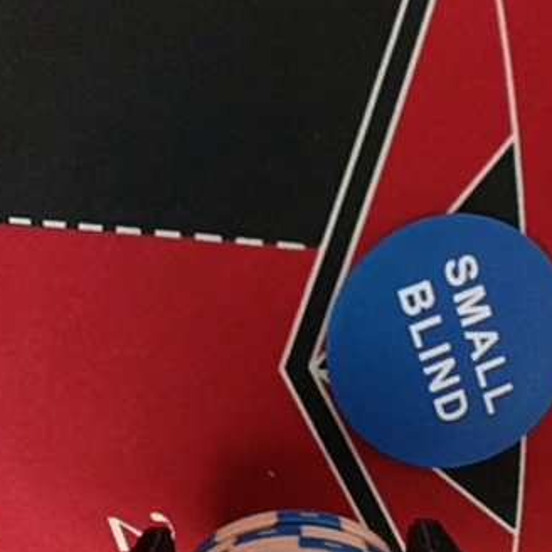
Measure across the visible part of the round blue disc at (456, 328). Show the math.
Actual size ≈ 4.9 cm
Edges: (392, 458), (508, 226)
Size in the image = √((508 − 392)² + (458 − 226)²) = 259 px
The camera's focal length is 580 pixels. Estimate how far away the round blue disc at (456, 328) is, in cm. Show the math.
Distance = focal length × actual size ÷ size in the image = 580 × 4.9 ÷ 259 = 11.0 cm
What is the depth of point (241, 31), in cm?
10.4
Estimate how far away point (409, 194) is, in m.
0.106
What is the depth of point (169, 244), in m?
0.107
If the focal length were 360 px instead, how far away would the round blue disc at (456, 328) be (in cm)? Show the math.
Distance = focal length × actual size ÷ size in the image = 360 × 4.9 ÷ 259 = 6.8 cm
